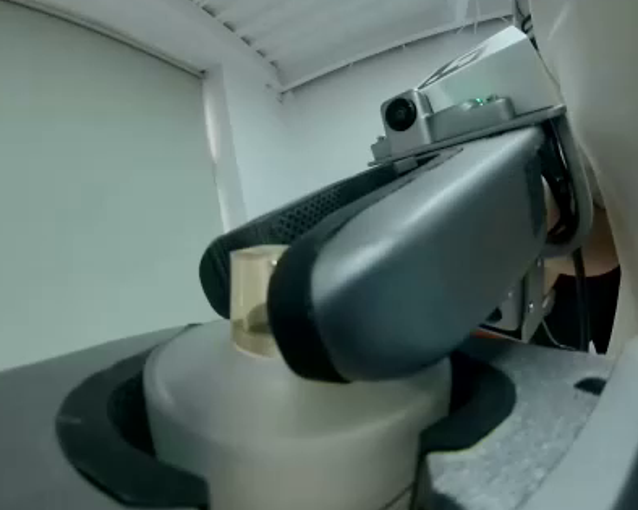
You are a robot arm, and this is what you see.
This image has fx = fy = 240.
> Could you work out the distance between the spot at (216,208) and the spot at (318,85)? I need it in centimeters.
About 176.5 cm, straight-line.
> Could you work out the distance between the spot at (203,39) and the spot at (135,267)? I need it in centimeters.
About 159.8 cm, straight-line.
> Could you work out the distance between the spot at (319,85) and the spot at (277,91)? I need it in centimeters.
About 46.4 cm, straight-line.
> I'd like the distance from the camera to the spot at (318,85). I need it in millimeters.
Close to 2206 mm.
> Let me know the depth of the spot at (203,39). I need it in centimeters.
It's 117.9 cm away.
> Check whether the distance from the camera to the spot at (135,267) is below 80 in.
yes
